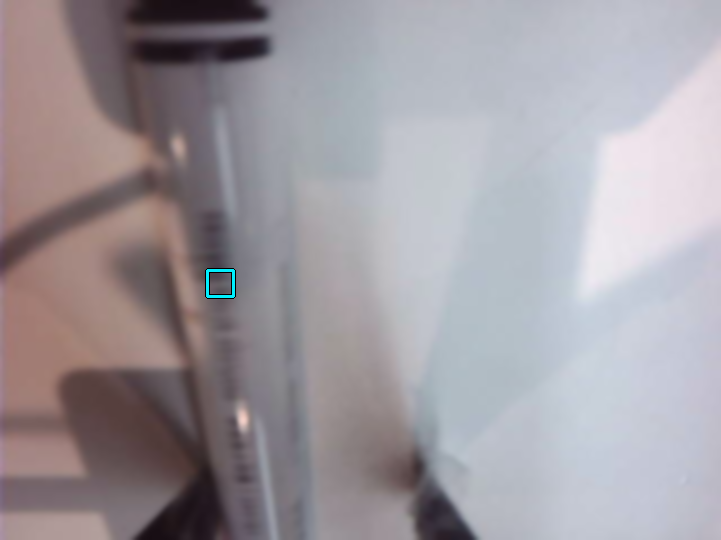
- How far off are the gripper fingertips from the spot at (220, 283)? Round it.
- 4 centimeters
